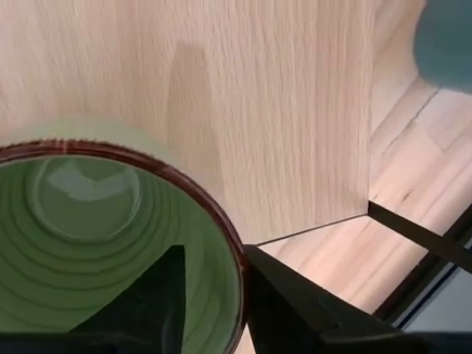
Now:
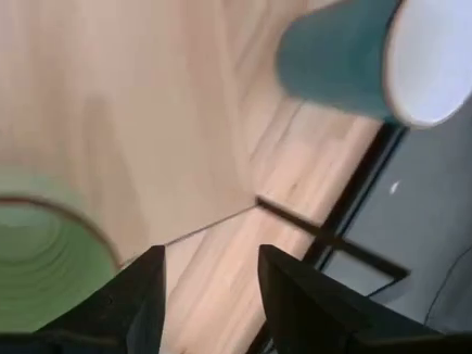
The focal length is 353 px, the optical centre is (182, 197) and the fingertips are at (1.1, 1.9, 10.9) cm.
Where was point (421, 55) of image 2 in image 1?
out of view
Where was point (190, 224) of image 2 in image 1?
[280, 226]
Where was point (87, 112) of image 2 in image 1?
[179, 63]
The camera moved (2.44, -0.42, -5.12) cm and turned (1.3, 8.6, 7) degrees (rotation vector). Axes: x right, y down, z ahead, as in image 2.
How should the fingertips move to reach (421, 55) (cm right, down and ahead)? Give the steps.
Same point in image 1: out of view, so can't triangulate
Estimated depth ~ 22.2 cm
Right of the camera ~ 15.2 cm
Down from the camera ~ -9.0 cm
From the fingertips = (right, down, depth) - fingertips = (15.2, -9.0, 22.2) - (1.1, 1.9, 10.9) = (14.1, -10.9, 11.3) cm
Between the fingers? no
